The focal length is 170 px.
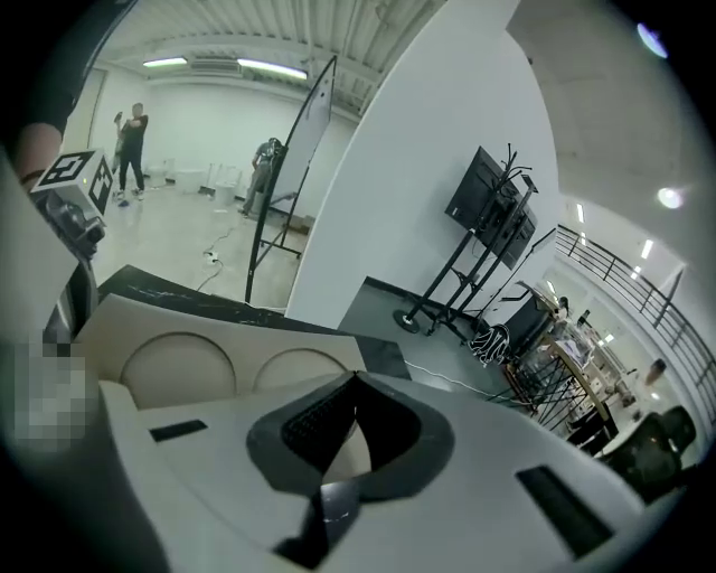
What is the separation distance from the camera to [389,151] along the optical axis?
39.8cm

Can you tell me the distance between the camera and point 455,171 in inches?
47.55

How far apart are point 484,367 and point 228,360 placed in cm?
223.7

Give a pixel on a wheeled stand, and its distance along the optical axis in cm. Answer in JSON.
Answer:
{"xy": [492, 214], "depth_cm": 115.7}

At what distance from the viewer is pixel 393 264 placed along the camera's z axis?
5.732 ft

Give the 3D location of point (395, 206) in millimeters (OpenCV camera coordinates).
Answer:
(116, -264, 498)

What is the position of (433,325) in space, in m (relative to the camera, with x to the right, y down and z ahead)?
(0.724, 0.347, 1.546)

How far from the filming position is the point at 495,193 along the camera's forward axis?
958mm

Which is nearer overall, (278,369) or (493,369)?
(278,369)

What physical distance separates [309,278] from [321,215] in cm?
22.6

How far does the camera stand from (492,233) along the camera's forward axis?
1.256m

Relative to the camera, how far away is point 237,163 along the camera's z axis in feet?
7.465

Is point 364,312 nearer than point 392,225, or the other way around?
point 392,225

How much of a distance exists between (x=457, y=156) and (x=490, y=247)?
86.8cm

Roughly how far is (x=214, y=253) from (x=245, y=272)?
466 millimetres

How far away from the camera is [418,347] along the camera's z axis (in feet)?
4.398

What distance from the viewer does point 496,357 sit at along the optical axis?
1536mm

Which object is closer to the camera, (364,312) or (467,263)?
(364,312)
